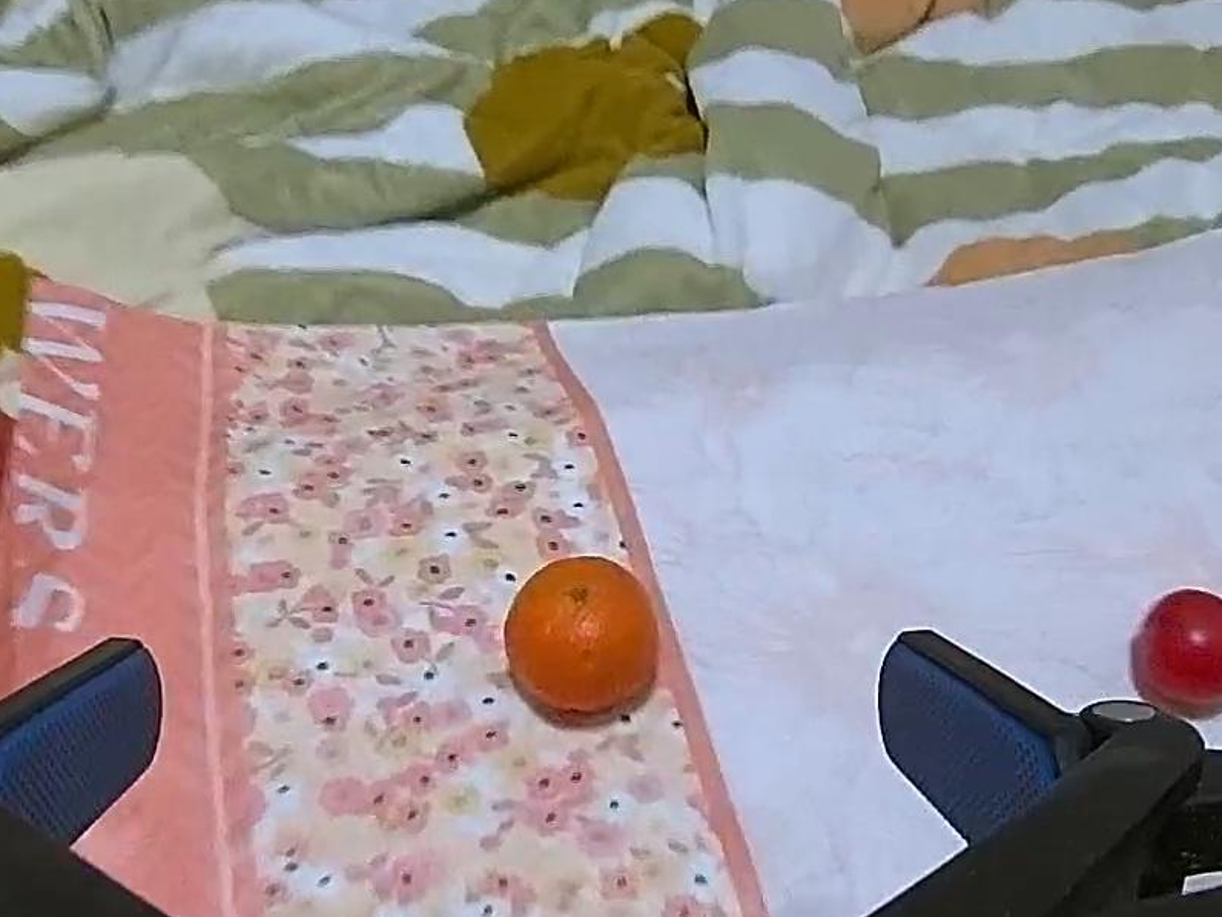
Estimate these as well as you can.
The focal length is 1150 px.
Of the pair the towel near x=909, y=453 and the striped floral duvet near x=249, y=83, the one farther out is the striped floral duvet.
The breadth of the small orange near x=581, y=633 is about 4 centimeters.
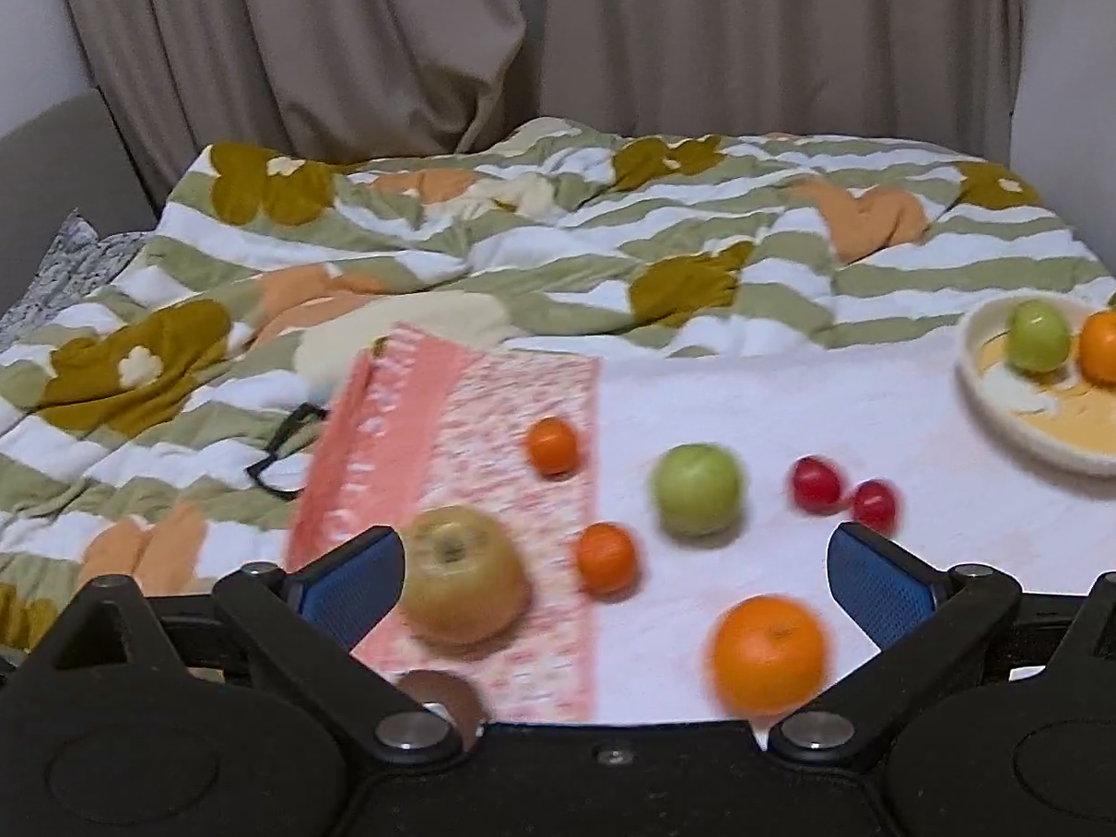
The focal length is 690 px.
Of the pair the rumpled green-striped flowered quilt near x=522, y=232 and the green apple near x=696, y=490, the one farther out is the rumpled green-striped flowered quilt.
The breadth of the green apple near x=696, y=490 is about 5 centimeters.
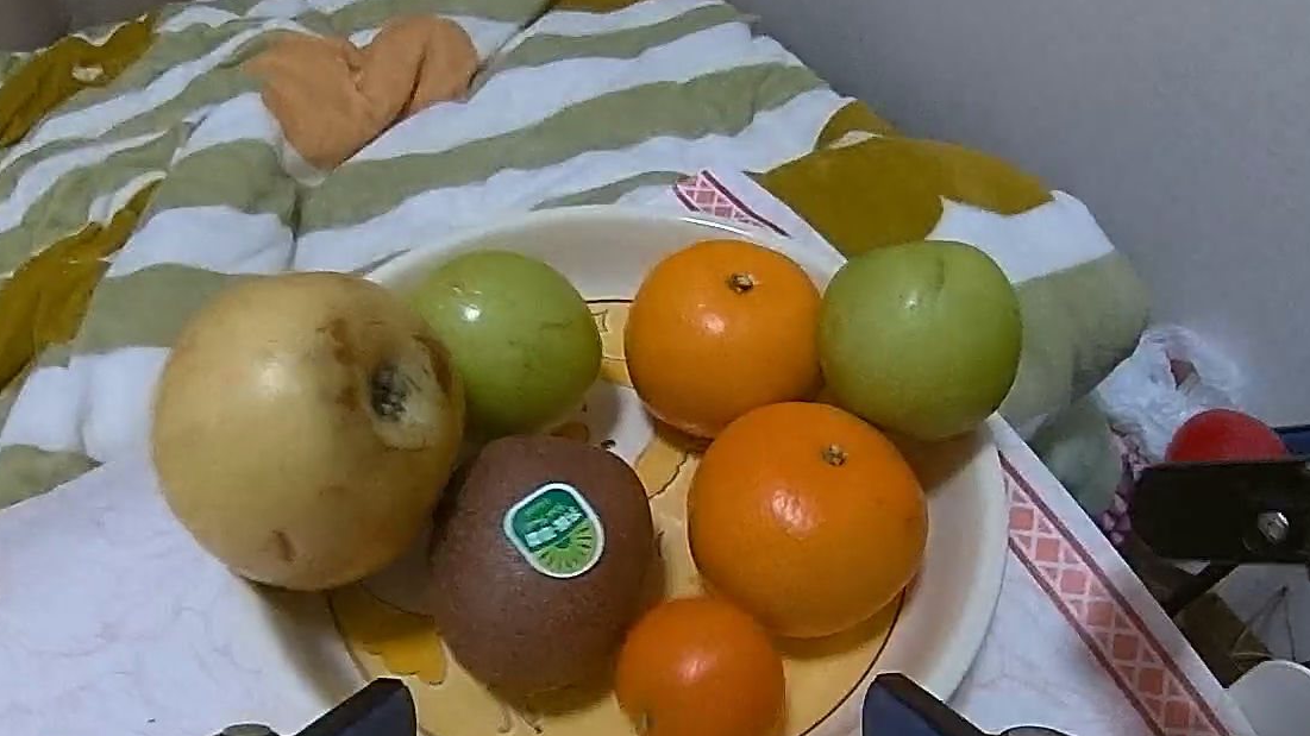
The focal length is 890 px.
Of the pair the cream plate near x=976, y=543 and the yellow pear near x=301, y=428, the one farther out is the cream plate.
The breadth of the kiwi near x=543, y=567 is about 5 centimeters.
